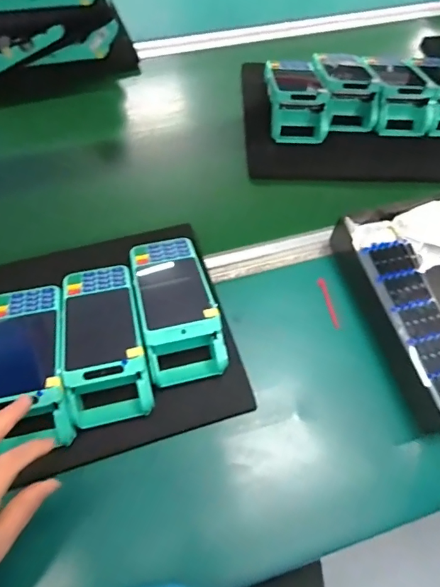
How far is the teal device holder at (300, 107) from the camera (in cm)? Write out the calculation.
Opposite edges: (296, 60), (296, 144)
Physical size ≈ 12.3 cm
Size in pixels = 144 - 60 = 84 px
Focal length ≈ 450 px
Distance from the camera = focal length · physical size / size in pixels = 450 · 12.3 / 84 = 65.9 cm
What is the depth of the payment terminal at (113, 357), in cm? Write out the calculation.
Opposite edges: (84, 271), (114, 423)
Physical size ≈ 16.0 cm
Size in pixels = √((114 - 84)² + (423 - 271)²) = 155 px
Distance from the camera = focal length · physical size / size in pixels = 450 · 16.0 / 155 = 46.5 cm
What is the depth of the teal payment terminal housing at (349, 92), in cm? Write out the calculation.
Opposite edges: (345, 53), (345, 132)
Physical size ≈ 12.0 cm
Size in pixels = 132 - 53 = 79 px
Distance from the camera = focal length · physical size / size in pixels = 450 · 12.0 / 79 = 68.4 cm
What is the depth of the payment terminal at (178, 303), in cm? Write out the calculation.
Opposite edges: (164, 240), (193, 381)
Physical size ≈ 15.7 cm
Size in pixels = √((193 - 164)² + (381 - 240)²) = 144 px
Distance from the camera = focal length · physical size / size in pixels = 450 · 15.7 / 144 = 49.1 cm
